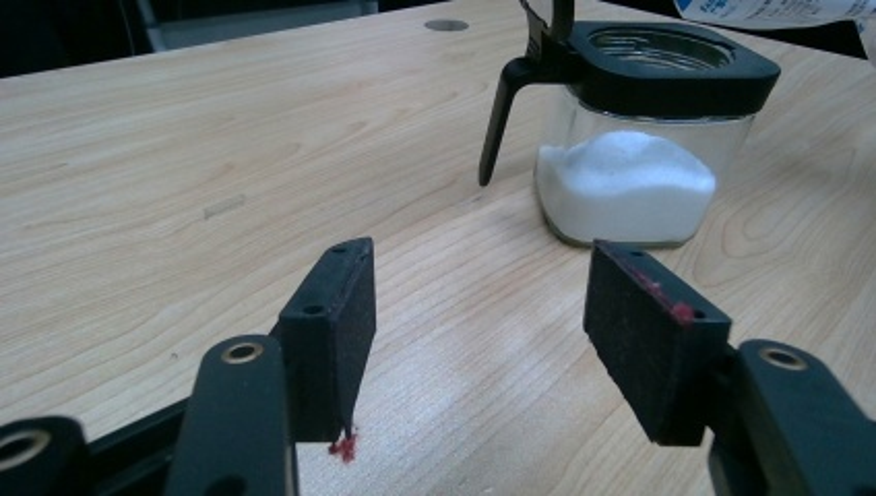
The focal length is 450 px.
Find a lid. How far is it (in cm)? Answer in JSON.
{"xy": [668, 71], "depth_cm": 15.9}
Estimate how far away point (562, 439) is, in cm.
14.1
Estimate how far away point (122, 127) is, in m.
0.293
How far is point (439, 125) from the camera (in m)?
0.307
